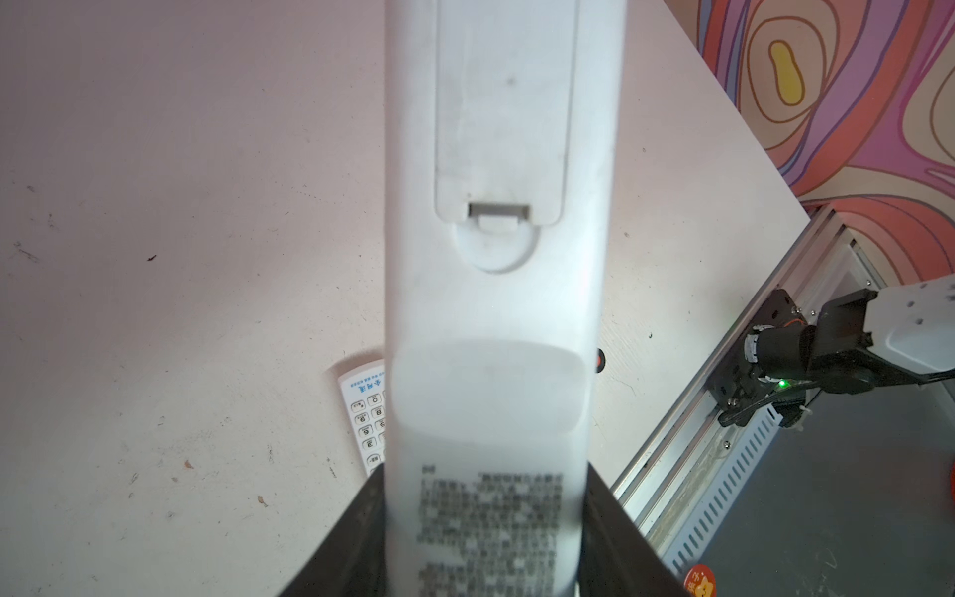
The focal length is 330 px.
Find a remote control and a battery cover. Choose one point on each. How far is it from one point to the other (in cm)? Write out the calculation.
Remote control: at (496, 310), depth ≈ 6.6 cm
Battery cover: at (496, 130), depth ≈ 6.2 cm
Offset across the image ≈ 3.2 cm
Depth offset = 6.6 − 6.2 = 0.4 cm
Distance = √(offset across the image² + depth offset²) = √(3.2² + 0.4²) = 3.2 cm
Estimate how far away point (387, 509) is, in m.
0.073
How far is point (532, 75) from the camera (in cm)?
6.1
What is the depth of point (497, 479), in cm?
6.9
